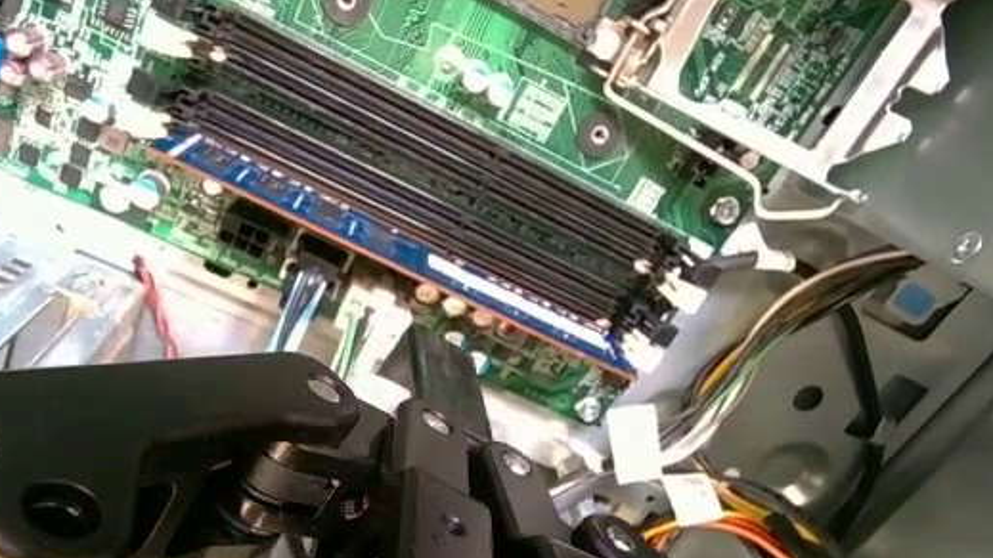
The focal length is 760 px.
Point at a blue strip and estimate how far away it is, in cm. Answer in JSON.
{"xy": [419, 268], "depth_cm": 19.1}
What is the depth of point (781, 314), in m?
0.225
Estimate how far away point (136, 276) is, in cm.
23.8
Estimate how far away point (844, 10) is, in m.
0.190
